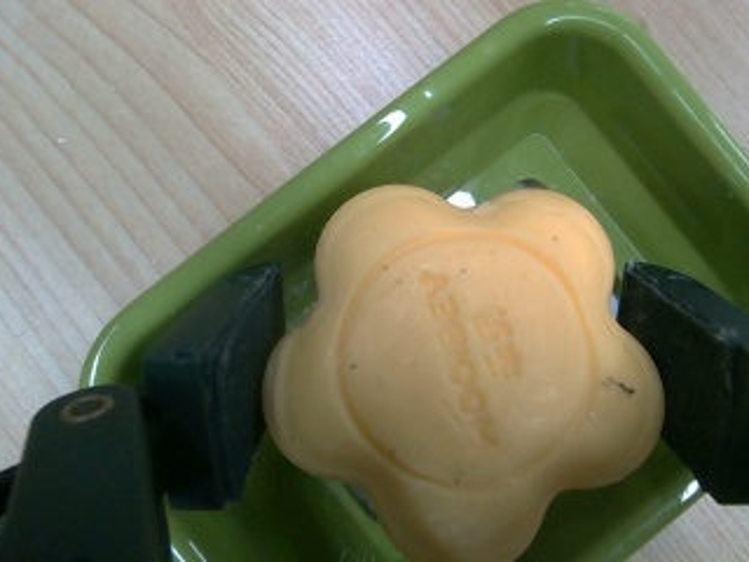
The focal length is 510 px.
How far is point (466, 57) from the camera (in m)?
0.097
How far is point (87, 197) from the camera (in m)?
0.130
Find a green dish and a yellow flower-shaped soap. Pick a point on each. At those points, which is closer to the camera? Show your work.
Green dish: at (560, 106), depth ≈ 11.4 cm
Yellow flower-shaped soap: at (462, 385), depth ≈ 6.5 cm
Compare the depths: 6.5 < 11.4
Closer to the camera: yellow flower-shaped soap
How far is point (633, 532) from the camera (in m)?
0.092
